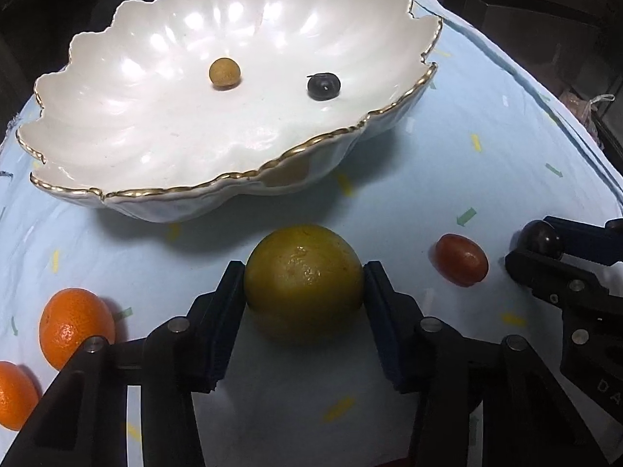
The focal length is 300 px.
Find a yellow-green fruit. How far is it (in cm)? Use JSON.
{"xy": [303, 273], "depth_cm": 9.5}
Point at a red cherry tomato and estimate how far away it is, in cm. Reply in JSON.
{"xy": [457, 257], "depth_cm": 12.3}
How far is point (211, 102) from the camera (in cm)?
20.0
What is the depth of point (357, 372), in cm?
10.9
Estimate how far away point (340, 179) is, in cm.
16.4
